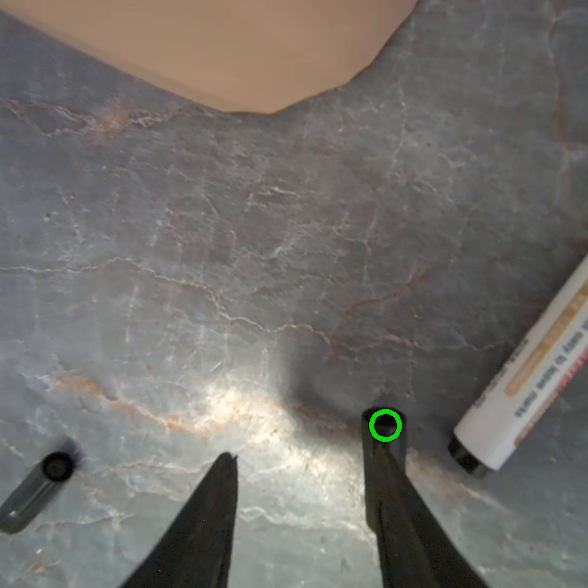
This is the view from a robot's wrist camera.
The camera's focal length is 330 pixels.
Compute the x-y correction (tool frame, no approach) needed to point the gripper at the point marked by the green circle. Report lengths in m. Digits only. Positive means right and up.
[0.026, 0.006]

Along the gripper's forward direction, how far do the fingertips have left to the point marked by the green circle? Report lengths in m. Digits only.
0.010

